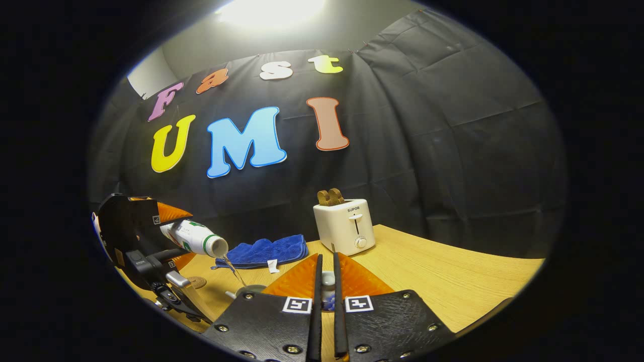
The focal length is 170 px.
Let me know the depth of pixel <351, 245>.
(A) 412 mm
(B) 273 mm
(A) 412 mm
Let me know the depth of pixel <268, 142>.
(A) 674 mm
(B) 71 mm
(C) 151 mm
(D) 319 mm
(A) 674 mm
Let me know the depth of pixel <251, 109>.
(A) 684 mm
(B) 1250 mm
(A) 684 mm
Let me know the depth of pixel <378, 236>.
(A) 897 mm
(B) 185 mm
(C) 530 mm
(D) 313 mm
(C) 530 mm
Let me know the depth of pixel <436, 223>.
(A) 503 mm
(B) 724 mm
(A) 503 mm
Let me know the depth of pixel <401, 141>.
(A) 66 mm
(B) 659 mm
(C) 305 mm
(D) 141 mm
(B) 659 mm
